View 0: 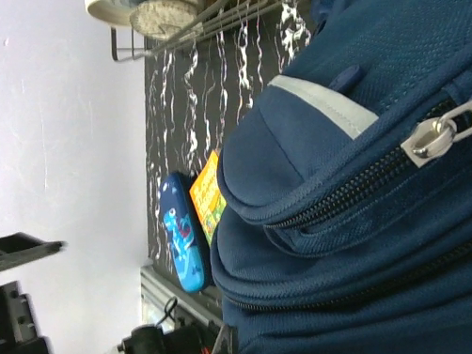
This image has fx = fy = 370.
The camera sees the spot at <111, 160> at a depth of 89 centimeters.
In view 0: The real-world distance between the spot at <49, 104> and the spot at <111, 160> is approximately 18 centimeters.
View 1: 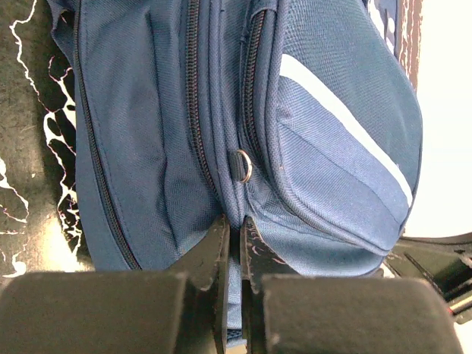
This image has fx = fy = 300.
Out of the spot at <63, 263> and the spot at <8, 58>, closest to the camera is the spot at <8, 58>.
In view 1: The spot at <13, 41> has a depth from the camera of 20 centimeters.
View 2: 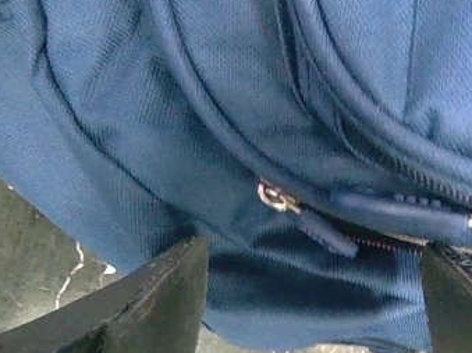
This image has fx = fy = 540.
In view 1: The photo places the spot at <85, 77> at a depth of 15 centimeters.
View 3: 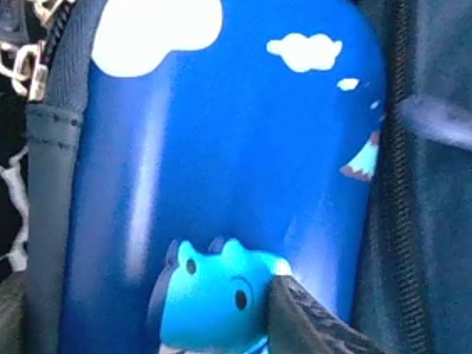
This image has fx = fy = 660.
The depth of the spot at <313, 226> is 15 centimeters.
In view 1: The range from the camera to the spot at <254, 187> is 13 centimeters.
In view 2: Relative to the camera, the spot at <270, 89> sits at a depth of 13 centimeters.
